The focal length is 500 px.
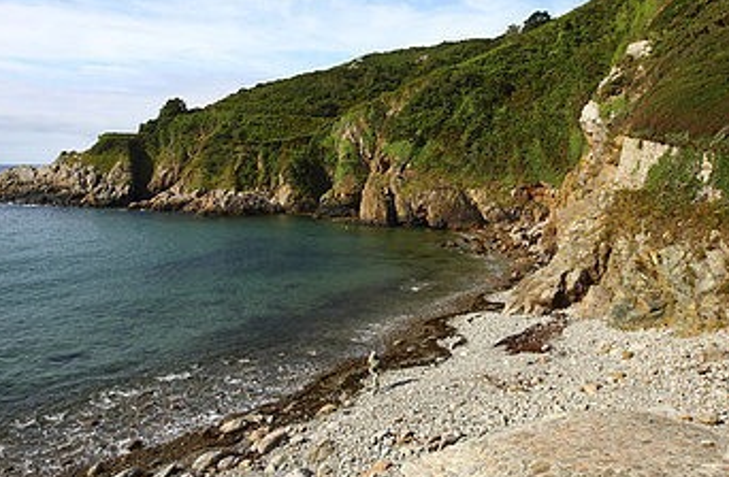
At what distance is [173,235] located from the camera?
66.2 meters

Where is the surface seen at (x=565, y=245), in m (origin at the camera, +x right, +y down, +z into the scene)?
(12.81, 0.31, 31.65)

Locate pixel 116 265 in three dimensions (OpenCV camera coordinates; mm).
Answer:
(-23047, 2184, 47670)

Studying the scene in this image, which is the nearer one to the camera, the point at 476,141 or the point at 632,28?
the point at 632,28

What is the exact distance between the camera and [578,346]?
2337 cm

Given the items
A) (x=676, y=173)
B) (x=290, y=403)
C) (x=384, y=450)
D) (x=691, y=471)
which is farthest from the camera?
(x=676, y=173)

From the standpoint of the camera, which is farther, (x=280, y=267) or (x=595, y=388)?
(x=280, y=267)

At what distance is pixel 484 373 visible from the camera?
2180 cm

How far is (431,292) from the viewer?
126 feet

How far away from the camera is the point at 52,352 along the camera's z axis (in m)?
26.7

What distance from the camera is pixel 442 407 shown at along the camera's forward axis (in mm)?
18442

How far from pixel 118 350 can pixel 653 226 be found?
93.2 ft

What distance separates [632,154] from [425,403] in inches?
898

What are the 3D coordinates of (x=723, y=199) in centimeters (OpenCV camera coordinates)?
(1735, -200, 2369)

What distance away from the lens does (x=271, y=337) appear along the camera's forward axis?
29.2 m

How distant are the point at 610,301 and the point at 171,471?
70.9 ft

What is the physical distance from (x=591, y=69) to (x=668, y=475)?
7008 centimetres

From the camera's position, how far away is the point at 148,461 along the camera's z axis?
17.8m

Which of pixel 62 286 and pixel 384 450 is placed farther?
pixel 62 286

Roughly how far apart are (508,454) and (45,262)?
160 feet

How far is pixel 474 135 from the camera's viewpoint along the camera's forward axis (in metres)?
74.3

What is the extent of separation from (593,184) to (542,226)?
1760 centimetres

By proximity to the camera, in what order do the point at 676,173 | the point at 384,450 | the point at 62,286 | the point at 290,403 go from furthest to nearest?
the point at 62,286, the point at 676,173, the point at 290,403, the point at 384,450
